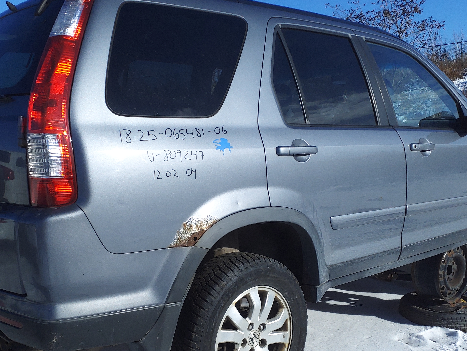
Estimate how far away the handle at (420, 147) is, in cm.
286.4
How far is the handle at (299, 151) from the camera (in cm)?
219.6
